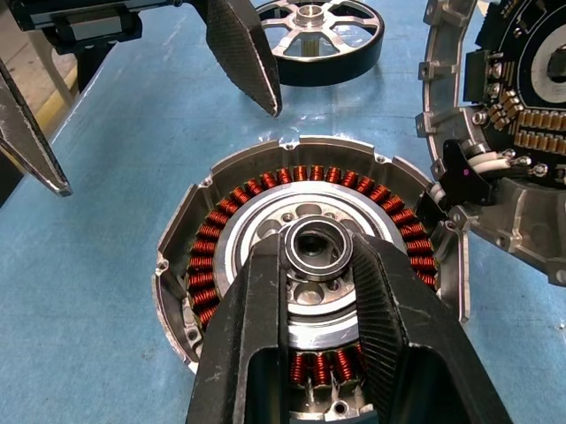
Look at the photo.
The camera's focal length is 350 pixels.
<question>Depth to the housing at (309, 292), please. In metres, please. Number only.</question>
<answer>0.099</answer>
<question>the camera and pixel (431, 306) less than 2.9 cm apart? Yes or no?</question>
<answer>no</answer>
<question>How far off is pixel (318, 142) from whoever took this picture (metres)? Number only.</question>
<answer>0.133</answer>
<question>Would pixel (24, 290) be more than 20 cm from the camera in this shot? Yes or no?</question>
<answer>no</answer>
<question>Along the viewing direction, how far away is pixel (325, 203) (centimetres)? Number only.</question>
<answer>12.0</answer>
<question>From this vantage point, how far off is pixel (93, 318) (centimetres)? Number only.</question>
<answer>13.4</answer>
